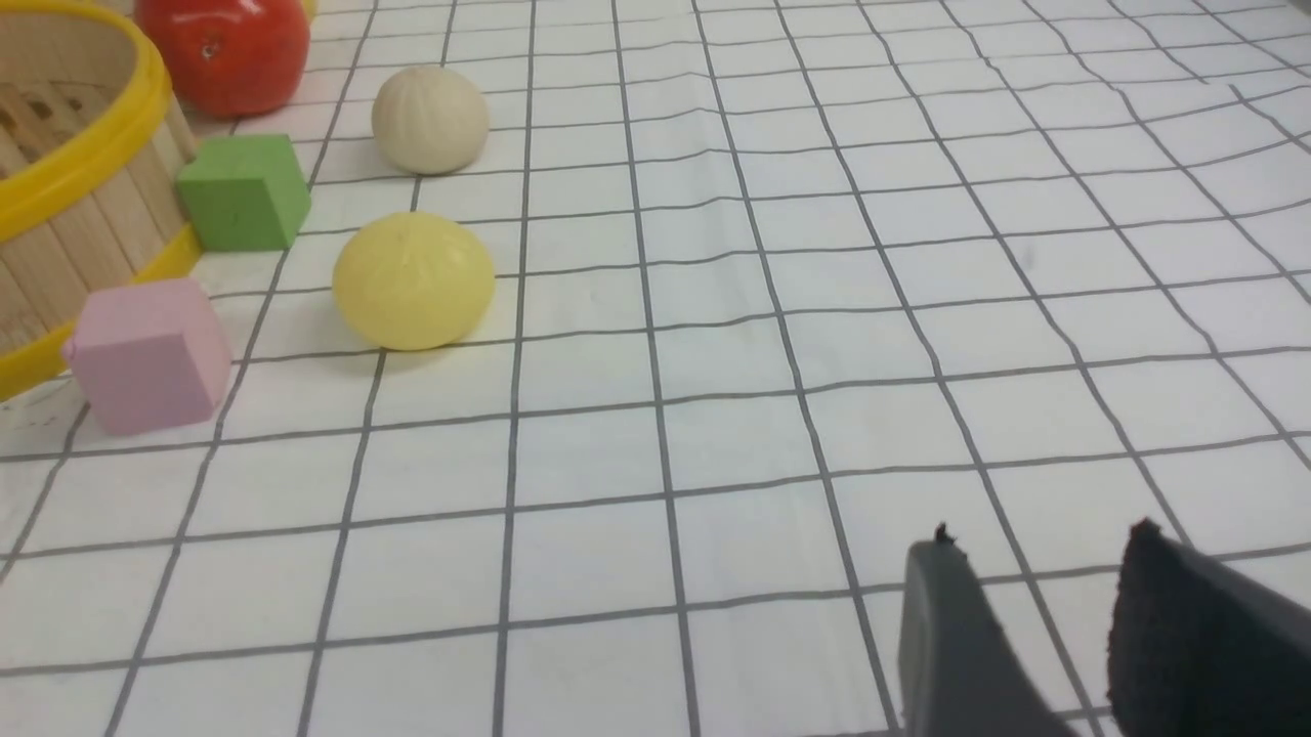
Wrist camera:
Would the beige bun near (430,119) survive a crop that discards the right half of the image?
Yes
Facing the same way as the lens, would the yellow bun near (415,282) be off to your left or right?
Left
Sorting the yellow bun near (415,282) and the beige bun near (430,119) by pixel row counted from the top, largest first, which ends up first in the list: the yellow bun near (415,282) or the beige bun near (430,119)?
The yellow bun
